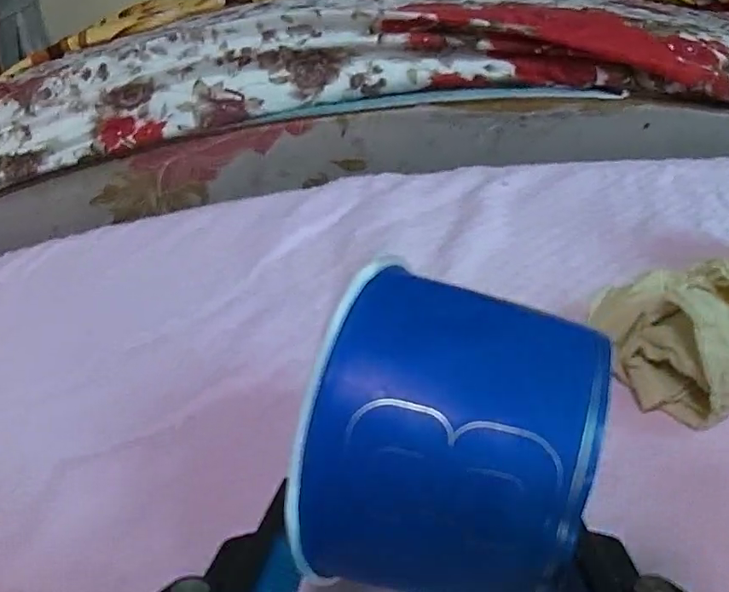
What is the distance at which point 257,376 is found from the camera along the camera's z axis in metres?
0.21

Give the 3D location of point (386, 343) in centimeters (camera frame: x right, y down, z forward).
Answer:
(0.4, 0.9, 9.5)

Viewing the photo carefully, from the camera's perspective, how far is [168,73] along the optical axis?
0.36 meters

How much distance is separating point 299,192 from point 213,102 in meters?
0.11

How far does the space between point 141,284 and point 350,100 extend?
206 mm

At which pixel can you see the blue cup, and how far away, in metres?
[450,434], 0.087 metres

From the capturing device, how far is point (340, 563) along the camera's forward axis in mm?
95

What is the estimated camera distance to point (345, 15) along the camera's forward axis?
0.36m

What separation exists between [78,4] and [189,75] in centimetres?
161.6

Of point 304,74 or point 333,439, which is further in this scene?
point 304,74

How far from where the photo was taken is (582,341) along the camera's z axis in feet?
0.33

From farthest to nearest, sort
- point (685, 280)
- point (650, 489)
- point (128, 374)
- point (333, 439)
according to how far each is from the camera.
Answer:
point (128, 374), point (685, 280), point (650, 489), point (333, 439)

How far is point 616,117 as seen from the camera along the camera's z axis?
38.0 cm

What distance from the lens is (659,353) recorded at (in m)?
0.17

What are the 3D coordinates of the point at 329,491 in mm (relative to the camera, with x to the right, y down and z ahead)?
(-7, 35, 90)

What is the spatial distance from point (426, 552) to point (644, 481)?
100 mm

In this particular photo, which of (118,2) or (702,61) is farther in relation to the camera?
(118,2)

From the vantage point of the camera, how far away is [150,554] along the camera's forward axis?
0.14 metres
